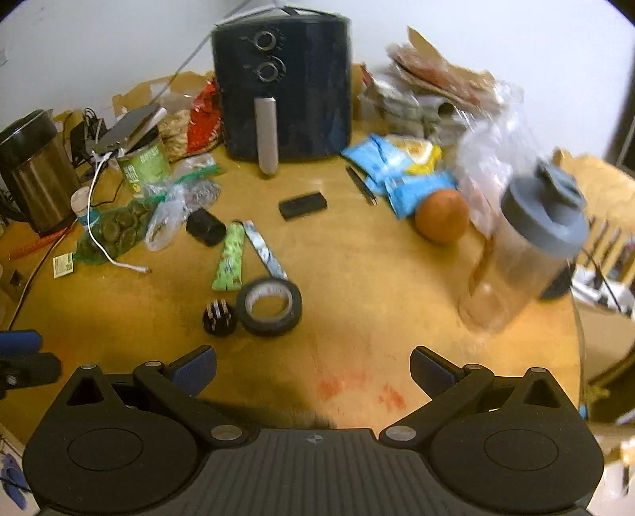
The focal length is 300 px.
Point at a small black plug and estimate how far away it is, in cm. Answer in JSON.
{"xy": [219, 316], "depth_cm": 31.1}
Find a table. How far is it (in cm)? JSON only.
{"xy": [397, 286], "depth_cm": 35.5}
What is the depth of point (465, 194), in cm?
42.0
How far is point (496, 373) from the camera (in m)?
0.275
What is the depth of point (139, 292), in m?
0.358
